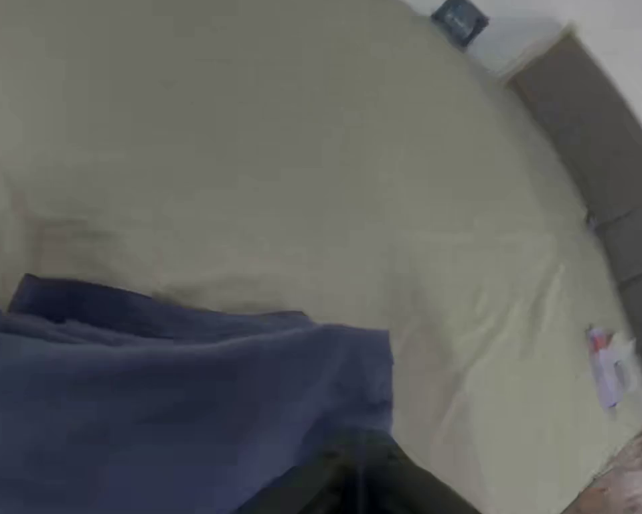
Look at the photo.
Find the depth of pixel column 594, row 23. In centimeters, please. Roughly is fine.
92 cm.
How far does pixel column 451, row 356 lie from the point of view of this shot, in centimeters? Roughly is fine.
33 cm.
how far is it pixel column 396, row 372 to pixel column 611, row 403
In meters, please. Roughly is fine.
0.62 m.
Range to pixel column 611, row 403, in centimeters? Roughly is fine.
57 cm.
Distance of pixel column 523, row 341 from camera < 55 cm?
Yes.
